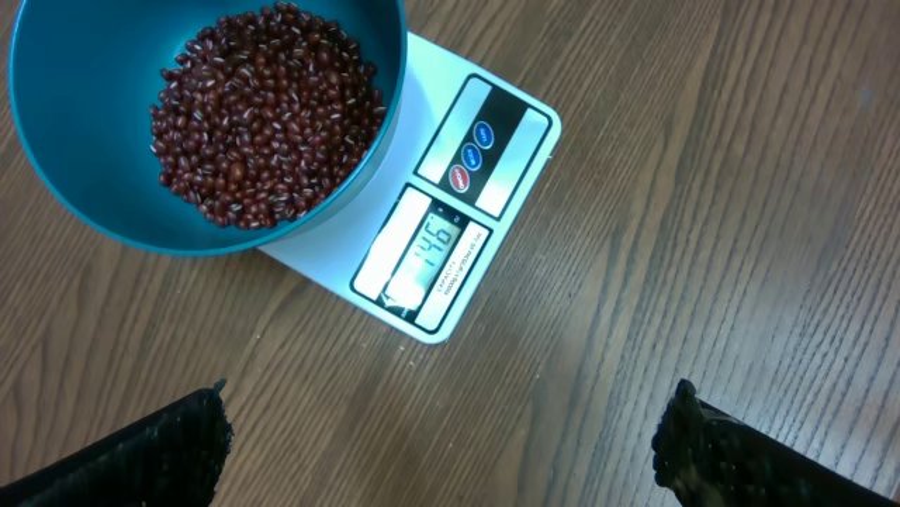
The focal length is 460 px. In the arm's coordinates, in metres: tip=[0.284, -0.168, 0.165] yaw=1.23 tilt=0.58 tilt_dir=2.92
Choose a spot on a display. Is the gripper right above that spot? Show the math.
Display: at (425, 245)
Going straight down, the gripper lands at: (472, 348)
Gap right in the picture ~ -0.025 m
Gap up in the picture ~ 0.057 m
Picture right, in the arm's axes = (cos(yaw), sin(yaw)) = (cos(1.23), sin(1.23)) = (0.334, 0.942)
Picture up, in the arm's axes = (-sin(yaw), cos(yaw)) = (-0.942, 0.334)
Move = gap right * picture right + gap up * picture up = -0.025 * (0.334, 0.942) + 0.057 * (-0.942, 0.334) = (-0.062, -0.005) m
New position = tip + move = (0.284, -0.168) + (-0.062, -0.005) = (0.222, -0.173) m
Distance to move = sqrt((-0.062)**2 + (-0.005)**2) = 0.062 m
Lined up (within 0.02 m)? 0.062 >= 0.02, so no
